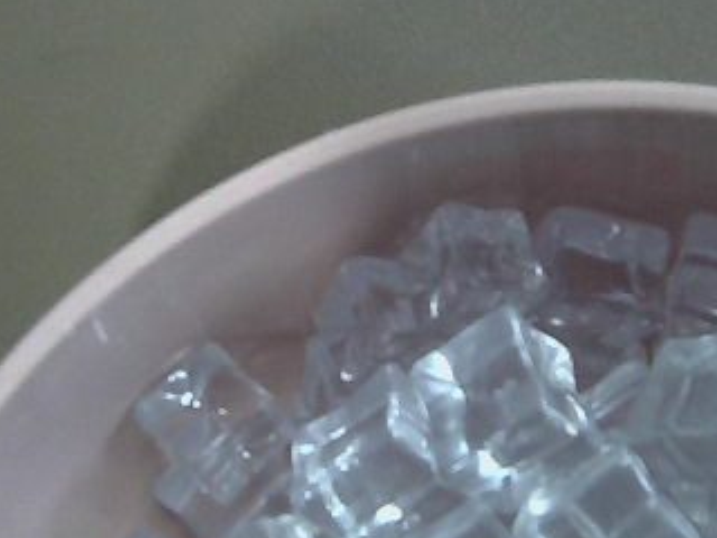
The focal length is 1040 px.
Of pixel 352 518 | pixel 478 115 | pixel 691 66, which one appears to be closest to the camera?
pixel 478 115

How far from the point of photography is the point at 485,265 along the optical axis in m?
0.18

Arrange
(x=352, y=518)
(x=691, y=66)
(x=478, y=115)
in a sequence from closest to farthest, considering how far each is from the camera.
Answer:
(x=478, y=115)
(x=352, y=518)
(x=691, y=66)

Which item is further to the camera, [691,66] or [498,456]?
[691,66]

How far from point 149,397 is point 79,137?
79 mm

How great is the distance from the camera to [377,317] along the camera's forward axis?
0.596 ft

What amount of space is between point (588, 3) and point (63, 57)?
11.4 centimetres

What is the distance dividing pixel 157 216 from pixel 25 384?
0.10 metres

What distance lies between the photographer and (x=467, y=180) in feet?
0.53

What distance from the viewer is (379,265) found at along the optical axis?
18.0 cm

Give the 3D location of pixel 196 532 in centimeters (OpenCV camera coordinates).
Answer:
(-2.7, 4.4, 17.7)

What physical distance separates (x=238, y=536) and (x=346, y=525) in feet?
0.06

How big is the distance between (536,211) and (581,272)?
1.4 cm

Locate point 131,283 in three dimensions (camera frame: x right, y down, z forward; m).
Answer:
(-0.029, 0.002, 0.133)

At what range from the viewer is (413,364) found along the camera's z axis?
0.18 metres

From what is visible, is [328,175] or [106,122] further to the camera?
[106,122]

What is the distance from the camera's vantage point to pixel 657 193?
0.17 meters

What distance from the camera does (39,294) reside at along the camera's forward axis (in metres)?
0.23

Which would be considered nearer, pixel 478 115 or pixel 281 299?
pixel 478 115

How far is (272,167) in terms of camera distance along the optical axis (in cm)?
13.0

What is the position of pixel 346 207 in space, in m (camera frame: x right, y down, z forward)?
(-0.002, -0.009, 0.155)

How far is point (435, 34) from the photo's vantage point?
22.4 centimetres

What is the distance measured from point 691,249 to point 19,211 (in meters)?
0.14
